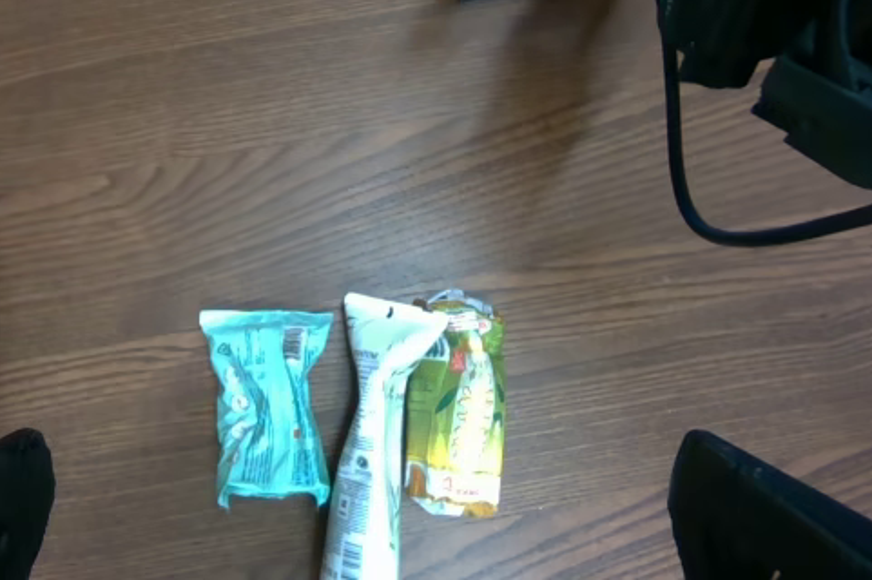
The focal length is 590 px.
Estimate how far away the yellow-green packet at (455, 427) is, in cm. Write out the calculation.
Actual size ≈ 13.8 cm
Endpoints: (455, 290), (455, 515)
Size in the image = 515 - 290 = 225 px
Depth = focal length * actual size / size in the image = 590 * 13.8 / 225 = 36.2 cm
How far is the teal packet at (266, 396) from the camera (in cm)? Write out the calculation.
Actual size ≈ 11.6 cm
Endpoints: (266, 312), (266, 497)
Size in the image = 497 - 312 = 185 px
Depth = focal length * actual size / size in the image = 590 * 11.6 / 185 = 37.0 cm
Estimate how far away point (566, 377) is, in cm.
40.9
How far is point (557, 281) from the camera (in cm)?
42.0
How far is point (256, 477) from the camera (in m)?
0.364
